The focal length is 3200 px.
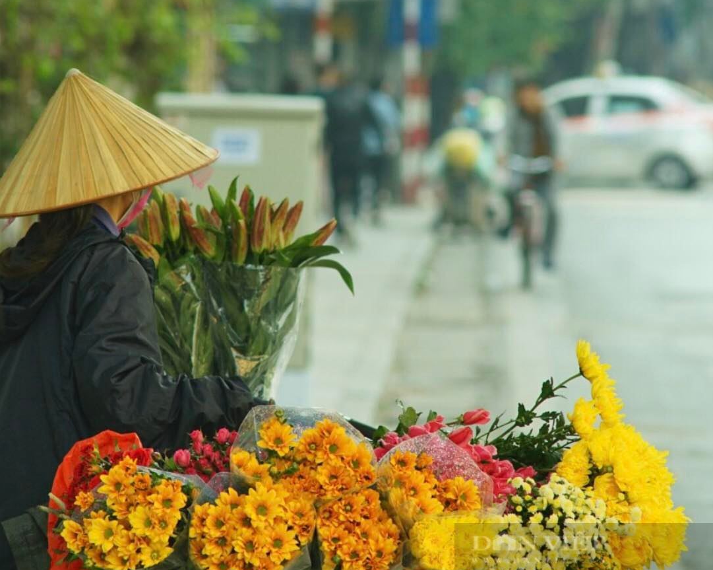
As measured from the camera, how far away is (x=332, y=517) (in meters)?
5.09

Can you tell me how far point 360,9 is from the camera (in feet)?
195

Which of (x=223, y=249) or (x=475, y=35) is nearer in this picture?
(x=223, y=249)

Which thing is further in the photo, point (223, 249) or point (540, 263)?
point (540, 263)

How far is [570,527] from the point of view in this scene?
16.9 feet

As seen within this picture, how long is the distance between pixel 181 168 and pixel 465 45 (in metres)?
53.4

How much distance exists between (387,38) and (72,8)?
1187 inches

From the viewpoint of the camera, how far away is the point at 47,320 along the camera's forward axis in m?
5.81

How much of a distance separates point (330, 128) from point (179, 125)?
47.3 feet

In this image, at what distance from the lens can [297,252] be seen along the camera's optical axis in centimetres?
710

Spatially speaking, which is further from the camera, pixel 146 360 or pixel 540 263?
pixel 540 263

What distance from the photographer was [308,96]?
34.3 m

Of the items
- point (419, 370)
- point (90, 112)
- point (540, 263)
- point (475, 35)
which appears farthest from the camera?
point (475, 35)

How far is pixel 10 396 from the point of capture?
19.0 feet

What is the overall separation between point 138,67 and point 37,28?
3.26 metres

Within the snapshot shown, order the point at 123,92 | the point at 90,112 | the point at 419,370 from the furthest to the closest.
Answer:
the point at 123,92, the point at 419,370, the point at 90,112

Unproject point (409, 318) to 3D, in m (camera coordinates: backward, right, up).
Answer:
(-23.41, 0.39, -0.25)

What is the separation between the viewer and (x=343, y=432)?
5.21m

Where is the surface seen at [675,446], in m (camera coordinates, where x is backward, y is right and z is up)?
(-14.79, 1.47, -0.74)

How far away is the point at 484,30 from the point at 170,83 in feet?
121

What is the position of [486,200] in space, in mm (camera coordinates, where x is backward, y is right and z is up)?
(-36034, 1463, 950)

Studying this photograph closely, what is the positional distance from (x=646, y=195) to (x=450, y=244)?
13.7 m

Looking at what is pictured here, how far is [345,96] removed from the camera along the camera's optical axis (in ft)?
112
